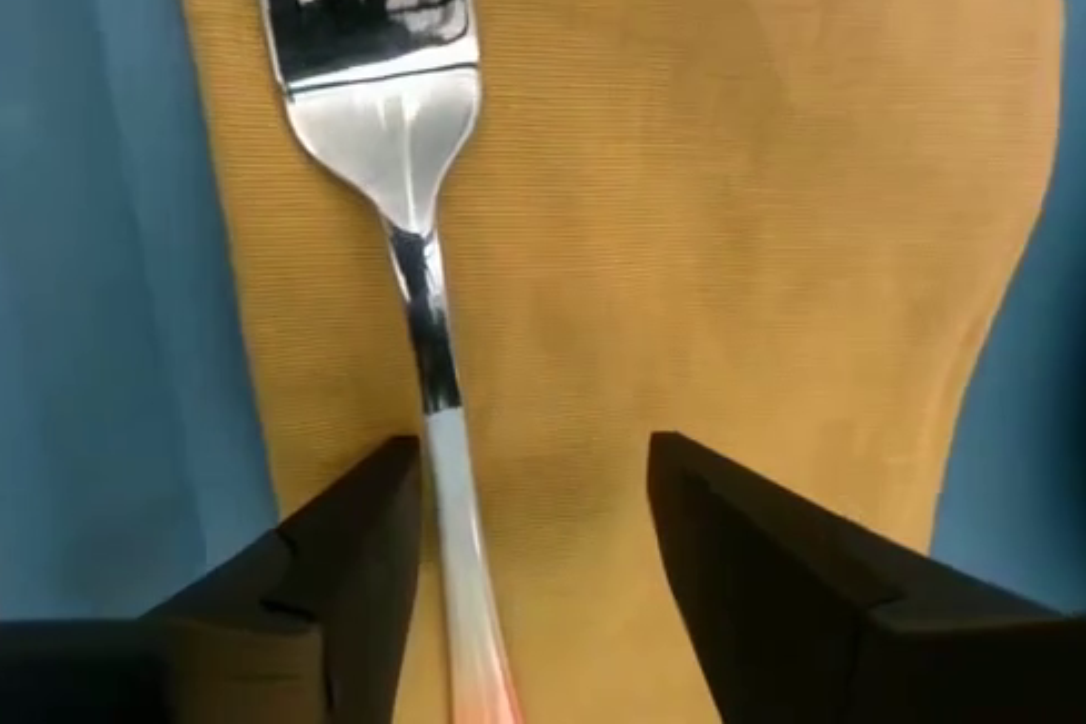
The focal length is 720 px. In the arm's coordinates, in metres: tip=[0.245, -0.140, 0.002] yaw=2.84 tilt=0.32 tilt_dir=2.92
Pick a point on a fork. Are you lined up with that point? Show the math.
Fork: at (405, 192)
Spot straight below the gripper: (517, 445)
Offset right in the image: about -0.017 m
Offset up in the image: about 0.040 m
Image right, in the arm's axes = (cos(yaw), sin(yaw)) = (cos(2.84), sin(2.84)) = (-0.955, 0.297)
Image up, in the arm's axes = (-sin(yaw), cos(yaw)) = (-0.297, -0.955)
Move = offset right * image right + offset up * image up = -0.017 * (-0.955, 0.297) + 0.040 * (-0.297, -0.955) = (0.004, -0.043) m
Goal = tip + move = (0.245, -0.140) + (0.004, -0.043) = (0.249, -0.183) m
Length of the move = sqrt(0.004^2 + (-0.043)^2) = 0.043 m
Lined up (within 0.02 m)? 0.043 >= 0.02, so no
